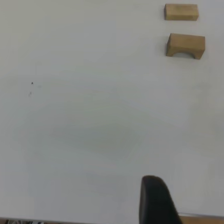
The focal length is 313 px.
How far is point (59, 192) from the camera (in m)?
0.463
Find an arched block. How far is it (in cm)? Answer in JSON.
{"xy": [185, 45], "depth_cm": 54.3}
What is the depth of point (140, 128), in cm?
50.6
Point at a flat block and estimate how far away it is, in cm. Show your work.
Location: (181, 11)
Opposite edges: (164, 11), (198, 12)
Size in pixels = sqrt((198 - 164)**2 + (12 - 11)**2) = 34 px
Actual size ~ 6.2 cm
Distance = focal length * actual size / size in pixels = 313 * 6.2 / 34 = 57.1 cm
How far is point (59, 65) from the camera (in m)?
0.565
